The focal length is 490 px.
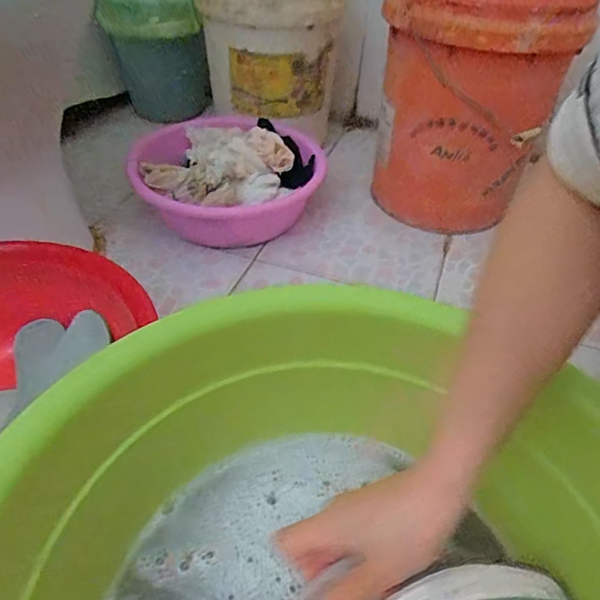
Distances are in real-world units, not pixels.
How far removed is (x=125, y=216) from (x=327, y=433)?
573 millimetres

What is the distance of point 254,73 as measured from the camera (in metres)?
0.916

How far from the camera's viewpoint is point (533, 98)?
73.8 cm

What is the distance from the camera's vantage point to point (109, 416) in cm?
39.0

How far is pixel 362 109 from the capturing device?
120.4cm

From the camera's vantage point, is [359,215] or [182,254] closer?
[182,254]

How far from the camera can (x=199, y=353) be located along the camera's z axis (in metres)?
0.423

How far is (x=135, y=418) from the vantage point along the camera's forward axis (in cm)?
40.6

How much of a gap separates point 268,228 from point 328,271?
0.406ft

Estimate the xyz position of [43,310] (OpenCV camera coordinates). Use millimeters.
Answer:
(-318, 12, 602)

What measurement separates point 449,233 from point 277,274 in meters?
0.339

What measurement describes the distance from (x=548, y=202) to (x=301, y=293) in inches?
8.73

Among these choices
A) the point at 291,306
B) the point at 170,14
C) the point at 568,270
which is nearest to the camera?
the point at 568,270

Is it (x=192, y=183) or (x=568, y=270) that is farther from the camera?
(x=192, y=183)

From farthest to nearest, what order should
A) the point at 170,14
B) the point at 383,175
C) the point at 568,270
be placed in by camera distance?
the point at 170,14
the point at 383,175
the point at 568,270

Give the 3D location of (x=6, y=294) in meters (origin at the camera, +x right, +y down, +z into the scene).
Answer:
(-0.349, -0.007, 0.577)

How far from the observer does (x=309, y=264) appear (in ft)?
2.676

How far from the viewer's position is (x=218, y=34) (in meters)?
0.857

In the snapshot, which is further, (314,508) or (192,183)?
(192,183)

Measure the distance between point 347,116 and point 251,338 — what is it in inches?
34.33

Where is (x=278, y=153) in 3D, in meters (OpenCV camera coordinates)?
(-0.036, -0.250, 0.833)

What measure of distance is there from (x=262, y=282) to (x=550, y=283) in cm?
50.6

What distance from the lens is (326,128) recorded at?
108.8 cm
